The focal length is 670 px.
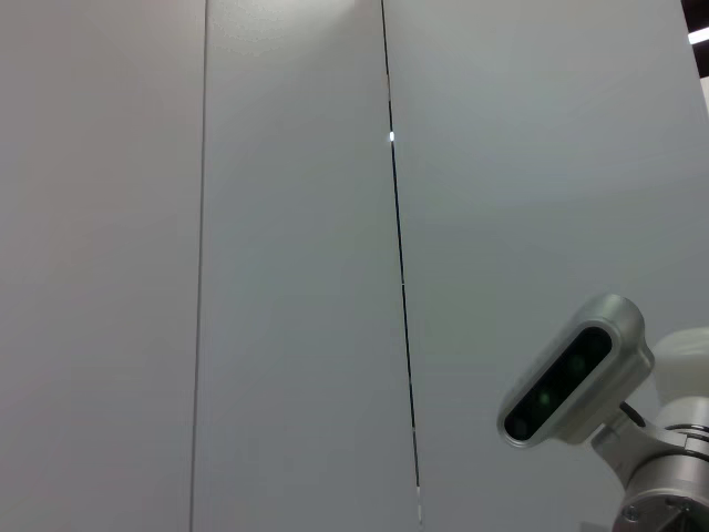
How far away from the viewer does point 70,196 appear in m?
0.465

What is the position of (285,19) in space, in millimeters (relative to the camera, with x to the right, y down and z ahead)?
(-70, -285, 775)

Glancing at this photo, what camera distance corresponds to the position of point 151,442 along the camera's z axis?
489 mm

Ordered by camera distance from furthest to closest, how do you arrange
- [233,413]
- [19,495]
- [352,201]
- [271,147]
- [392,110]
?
1. [392,110]
2. [352,201]
3. [271,147]
4. [233,413]
5. [19,495]

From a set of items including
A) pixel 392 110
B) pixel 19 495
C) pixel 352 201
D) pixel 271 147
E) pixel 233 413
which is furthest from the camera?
pixel 392 110

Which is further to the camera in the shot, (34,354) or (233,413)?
(233,413)

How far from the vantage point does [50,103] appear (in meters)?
0.465

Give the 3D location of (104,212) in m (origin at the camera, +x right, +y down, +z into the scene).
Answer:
(-0.174, -0.041, 0.489)

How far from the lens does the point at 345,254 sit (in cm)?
79.5

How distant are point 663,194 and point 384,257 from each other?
0.341 meters

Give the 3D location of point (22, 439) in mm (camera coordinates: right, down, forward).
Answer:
(-192, 101, 404)

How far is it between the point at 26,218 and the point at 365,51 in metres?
0.645

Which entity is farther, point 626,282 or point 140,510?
point 626,282

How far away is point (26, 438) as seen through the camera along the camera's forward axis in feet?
1.332

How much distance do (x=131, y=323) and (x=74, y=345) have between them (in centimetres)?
5.1

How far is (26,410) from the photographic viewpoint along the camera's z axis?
40.9 centimetres

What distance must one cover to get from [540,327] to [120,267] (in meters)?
0.526

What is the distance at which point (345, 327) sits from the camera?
0.761m

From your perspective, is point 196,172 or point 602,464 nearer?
point 196,172

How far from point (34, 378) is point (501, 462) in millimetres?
568

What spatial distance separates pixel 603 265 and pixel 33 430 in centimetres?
64.4

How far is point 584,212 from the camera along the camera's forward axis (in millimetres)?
837

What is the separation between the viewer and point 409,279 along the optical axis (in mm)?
919
